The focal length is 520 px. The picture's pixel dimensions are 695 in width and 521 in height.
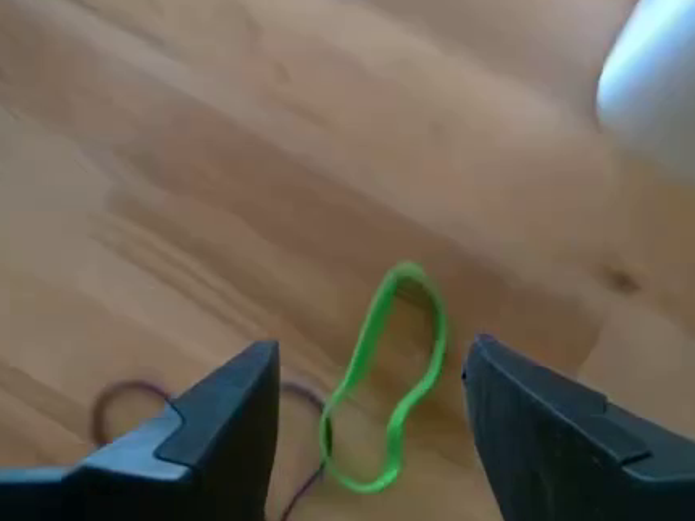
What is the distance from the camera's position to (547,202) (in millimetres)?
179

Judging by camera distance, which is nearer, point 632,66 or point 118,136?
point 632,66

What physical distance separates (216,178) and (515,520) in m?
0.14

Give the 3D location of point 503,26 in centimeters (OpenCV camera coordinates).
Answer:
(5.4, -8.1, 18.4)

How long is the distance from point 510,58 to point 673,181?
6.8cm

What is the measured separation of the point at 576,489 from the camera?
67 millimetres

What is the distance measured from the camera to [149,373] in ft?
0.58

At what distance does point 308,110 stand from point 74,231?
93mm

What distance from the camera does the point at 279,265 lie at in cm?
17.9

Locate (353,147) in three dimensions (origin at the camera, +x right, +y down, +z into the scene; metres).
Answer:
(0.002, -0.039, 0.182)

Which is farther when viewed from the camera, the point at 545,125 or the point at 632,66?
the point at 545,125

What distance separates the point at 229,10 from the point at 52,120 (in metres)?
0.07

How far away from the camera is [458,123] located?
0.595 feet

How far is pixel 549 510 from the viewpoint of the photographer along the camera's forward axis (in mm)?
73

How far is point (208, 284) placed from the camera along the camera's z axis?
0.587ft

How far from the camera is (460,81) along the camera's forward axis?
0.18 metres

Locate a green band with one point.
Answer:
(386,379)
